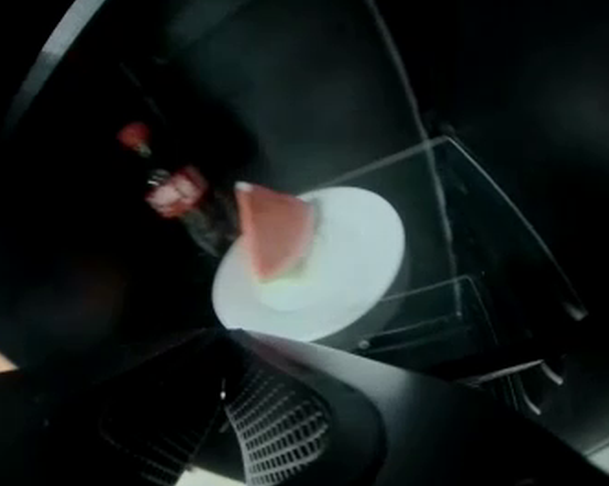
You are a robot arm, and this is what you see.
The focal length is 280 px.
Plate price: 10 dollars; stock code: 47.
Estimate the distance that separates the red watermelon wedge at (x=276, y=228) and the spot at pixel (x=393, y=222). 0.083m
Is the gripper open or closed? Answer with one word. Closed
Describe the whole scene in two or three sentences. A white plate with a red, watermelon-like wedge sits on a dark surface, next to a dark bottle with a red cap and a red label. Clear, see-through edges of what looks like a transparent holder or bin are visible to the right. Dark gripper fingers with a grid-like texture reach in from the bottom of the view.
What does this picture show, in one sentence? A robot's gripper is near a white plate holding a red wedge that looks like watermelon, with a red-capped bottle beside it.
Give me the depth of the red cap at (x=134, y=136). 0.206m
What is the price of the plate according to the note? 10 dollars
